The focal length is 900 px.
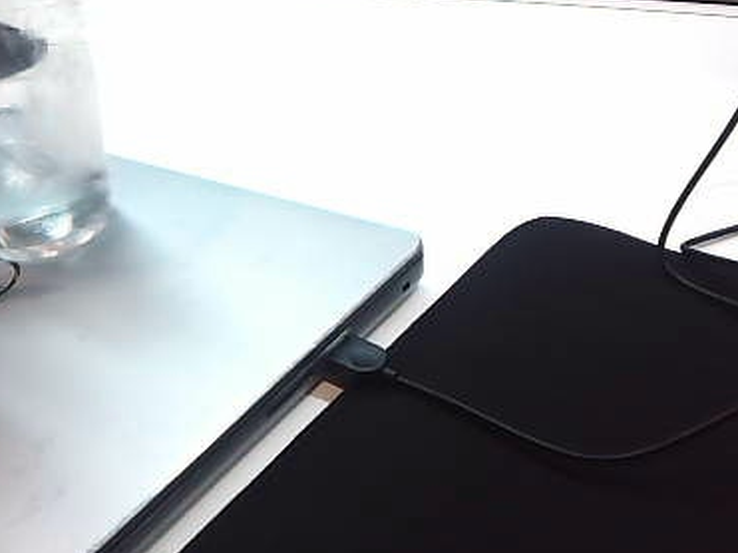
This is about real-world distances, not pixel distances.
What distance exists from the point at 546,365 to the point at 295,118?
0.882 ft

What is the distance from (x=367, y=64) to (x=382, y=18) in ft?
0.275

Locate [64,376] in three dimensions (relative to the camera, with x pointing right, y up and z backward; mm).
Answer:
(-110, -36, -318)

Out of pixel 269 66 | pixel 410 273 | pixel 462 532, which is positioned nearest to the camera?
pixel 462 532

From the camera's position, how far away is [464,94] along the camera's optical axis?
524mm

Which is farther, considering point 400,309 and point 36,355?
point 400,309

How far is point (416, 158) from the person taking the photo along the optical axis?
0.468 metres

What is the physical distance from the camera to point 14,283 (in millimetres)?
374

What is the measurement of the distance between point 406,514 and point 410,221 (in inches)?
7.03

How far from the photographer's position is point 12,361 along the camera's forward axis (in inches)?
12.99

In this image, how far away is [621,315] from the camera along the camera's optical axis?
33.1 cm

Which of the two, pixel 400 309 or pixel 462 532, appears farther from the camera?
pixel 400 309

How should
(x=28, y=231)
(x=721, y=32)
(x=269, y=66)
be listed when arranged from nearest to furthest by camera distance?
(x=28, y=231), (x=721, y=32), (x=269, y=66)

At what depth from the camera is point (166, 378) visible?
0.310 m

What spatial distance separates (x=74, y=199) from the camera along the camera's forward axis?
0.384m

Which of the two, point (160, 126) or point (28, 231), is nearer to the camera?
point (28, 231)

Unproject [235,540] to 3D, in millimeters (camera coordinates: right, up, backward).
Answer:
(-39, -77, -262)

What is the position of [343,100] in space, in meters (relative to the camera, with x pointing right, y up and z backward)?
(-0.015, 0.106, -0.542)

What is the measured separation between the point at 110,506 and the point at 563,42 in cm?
41.5

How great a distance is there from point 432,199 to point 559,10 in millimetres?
248

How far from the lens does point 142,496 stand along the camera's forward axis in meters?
0.267

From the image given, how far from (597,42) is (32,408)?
402 millimetres

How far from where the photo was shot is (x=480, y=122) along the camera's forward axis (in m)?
0.492
